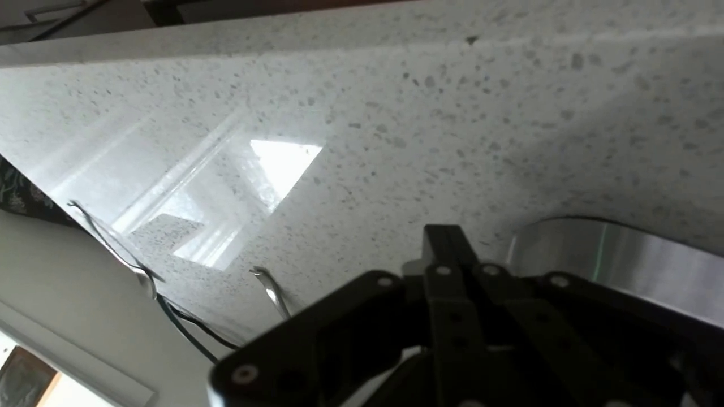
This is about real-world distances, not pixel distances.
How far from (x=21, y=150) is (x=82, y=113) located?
20.2 cm

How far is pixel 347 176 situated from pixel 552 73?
0.112 meters

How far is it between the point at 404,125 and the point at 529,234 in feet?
0.237

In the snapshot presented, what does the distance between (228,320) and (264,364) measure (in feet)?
1.807

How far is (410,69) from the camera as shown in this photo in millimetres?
149

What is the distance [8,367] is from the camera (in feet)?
3.559

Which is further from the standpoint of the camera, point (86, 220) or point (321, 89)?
point (86, 220)

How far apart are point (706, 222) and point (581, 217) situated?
38 millimetres

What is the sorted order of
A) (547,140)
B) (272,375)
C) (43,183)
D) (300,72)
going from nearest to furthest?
1. (272,375)
2. (547,140)
3. (300,72)
4. (43,183)

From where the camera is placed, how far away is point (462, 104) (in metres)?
0.150

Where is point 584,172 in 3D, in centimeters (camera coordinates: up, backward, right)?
(1.2, -14.9, 7.9)

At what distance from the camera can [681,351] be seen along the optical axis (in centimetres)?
9.4

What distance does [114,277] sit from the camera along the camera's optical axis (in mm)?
1206

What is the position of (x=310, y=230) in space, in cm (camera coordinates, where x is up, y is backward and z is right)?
(-1.7, -27.6, -3.6)

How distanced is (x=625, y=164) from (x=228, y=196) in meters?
0.241

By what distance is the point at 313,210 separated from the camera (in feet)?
0.833

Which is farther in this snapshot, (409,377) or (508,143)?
(508,143)

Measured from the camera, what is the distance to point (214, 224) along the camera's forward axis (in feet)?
1.127

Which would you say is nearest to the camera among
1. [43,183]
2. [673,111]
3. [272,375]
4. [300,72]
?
[272,375]

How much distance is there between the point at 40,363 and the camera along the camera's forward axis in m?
1.055

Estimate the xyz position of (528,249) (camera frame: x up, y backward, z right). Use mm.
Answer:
(-19, -179, 71)

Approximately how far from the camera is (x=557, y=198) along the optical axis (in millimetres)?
162

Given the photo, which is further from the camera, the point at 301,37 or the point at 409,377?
the point at 301,37
